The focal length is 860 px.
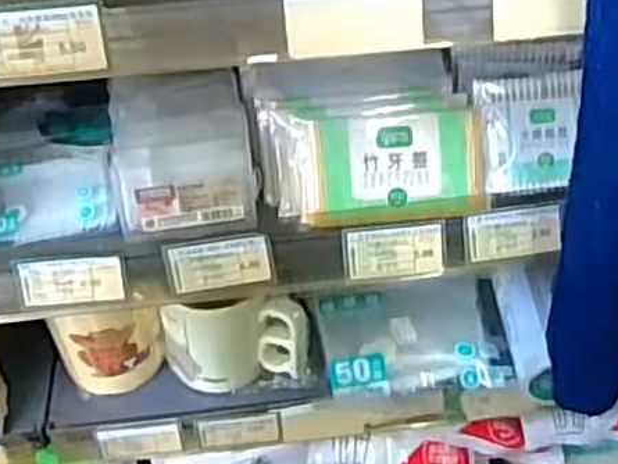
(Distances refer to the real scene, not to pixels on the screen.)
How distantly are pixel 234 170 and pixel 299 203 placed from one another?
51mm

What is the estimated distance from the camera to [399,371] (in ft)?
2.057

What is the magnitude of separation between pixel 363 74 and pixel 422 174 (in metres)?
0.075

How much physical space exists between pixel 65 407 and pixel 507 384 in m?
0.327

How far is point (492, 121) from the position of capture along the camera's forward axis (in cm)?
51.6

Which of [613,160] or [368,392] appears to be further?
[368,392]

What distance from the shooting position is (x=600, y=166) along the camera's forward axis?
427mm

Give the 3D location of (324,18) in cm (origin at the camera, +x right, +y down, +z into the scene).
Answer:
(0.7, -10.1, 40.3)

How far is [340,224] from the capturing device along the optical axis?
52.1 cm

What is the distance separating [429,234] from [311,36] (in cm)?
16.8

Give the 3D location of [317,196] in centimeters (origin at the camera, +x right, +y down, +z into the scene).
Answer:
(0.5, -2.2, 52.0)

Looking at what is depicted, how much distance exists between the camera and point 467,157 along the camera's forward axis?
20.36 inches

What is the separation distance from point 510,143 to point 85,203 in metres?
0.266

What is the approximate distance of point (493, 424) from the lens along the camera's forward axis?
2.263 feet

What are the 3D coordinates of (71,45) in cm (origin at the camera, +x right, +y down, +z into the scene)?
(-10.9, -8.6, 39.9)

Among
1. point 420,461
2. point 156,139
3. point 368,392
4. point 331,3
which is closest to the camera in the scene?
point 331,3

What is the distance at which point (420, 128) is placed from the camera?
1.684 feet

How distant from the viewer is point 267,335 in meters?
0.626

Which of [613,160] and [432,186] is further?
[432,186]

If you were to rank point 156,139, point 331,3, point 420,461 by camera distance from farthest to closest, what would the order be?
1. point 420,461
2. point 156,139
3. point 331,3

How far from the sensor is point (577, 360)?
0.537 m

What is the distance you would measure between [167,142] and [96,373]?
0.719 feet
